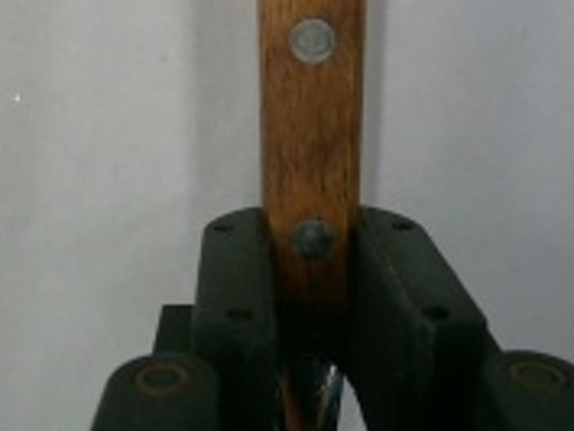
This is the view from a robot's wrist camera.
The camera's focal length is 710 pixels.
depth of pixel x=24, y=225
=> roughly 11.6 centimetres
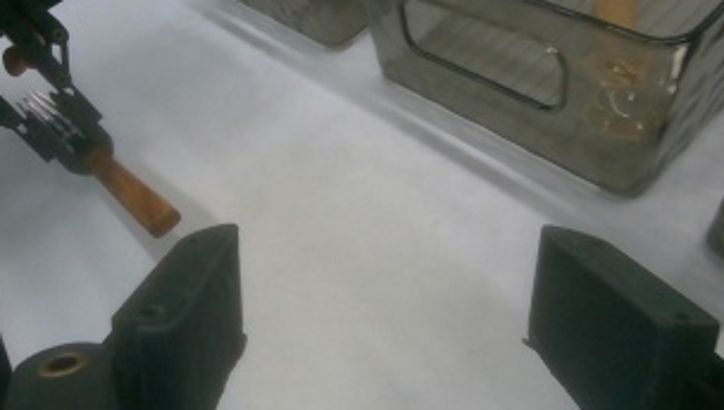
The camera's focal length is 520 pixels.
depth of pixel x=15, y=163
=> roughly 32.8 centimetres
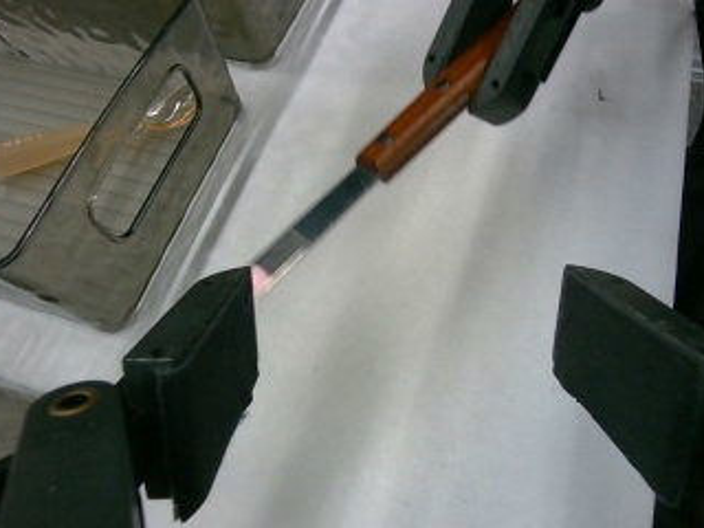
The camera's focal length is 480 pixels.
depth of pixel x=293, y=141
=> roughly 27.0 centimetres
